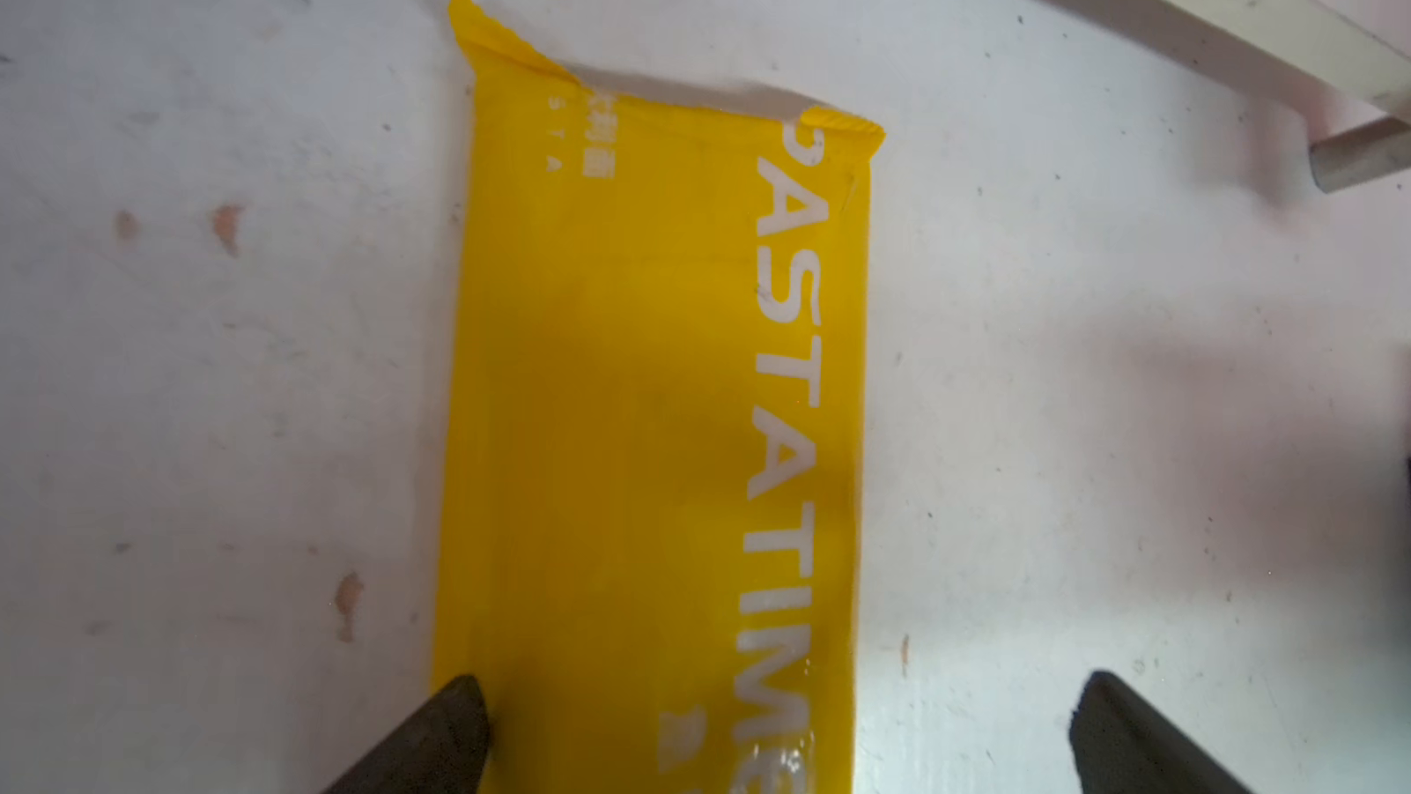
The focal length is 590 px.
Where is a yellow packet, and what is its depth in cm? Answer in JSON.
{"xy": [651, 575], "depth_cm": 9.9}
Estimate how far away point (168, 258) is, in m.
0.10
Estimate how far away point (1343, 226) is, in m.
0.28
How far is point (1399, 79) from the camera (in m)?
0.17
